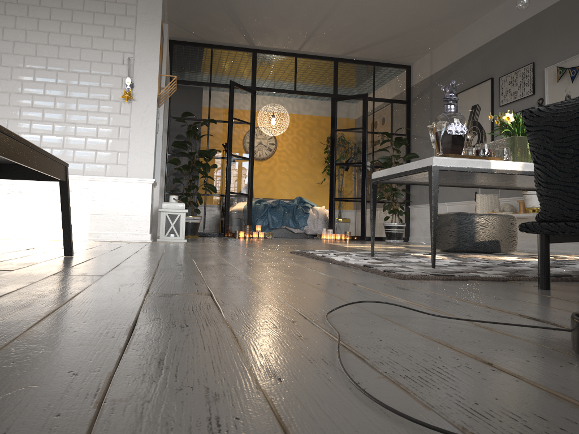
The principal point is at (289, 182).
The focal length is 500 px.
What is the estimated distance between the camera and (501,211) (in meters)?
5.78

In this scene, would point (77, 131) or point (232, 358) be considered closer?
point (232, 358)

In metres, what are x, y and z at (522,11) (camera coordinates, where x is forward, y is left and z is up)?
(5.81, -2.70, 1.99)

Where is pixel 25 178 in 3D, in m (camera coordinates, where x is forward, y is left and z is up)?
(2.42, 1.28, 0.02)

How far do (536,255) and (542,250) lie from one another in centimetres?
221

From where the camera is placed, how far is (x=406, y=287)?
153cm

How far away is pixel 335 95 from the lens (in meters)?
8.21

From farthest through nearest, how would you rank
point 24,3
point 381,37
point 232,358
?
point 381,37
point 24,3
point 232,358

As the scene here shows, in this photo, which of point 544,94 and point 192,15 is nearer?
point 544,94

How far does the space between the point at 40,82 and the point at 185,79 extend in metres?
3.25

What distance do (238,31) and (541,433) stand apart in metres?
7.33

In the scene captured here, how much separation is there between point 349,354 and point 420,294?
0.75 m

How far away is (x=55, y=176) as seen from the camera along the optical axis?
7.24ft

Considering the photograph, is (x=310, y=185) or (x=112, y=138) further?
(x=310, y=185)

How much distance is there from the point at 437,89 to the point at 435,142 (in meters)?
5.36

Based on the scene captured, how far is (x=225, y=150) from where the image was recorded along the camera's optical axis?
305 inches

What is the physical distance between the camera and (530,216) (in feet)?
16.7

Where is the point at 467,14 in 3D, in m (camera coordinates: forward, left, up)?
(6.49, -2.31, 2.19)

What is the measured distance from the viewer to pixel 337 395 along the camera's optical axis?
0.53 metres

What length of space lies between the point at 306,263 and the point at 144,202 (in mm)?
2716

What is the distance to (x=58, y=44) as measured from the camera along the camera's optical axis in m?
4.65

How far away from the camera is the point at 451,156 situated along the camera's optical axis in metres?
2.27

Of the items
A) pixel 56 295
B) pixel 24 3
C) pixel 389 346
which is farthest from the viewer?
pixel 24 3
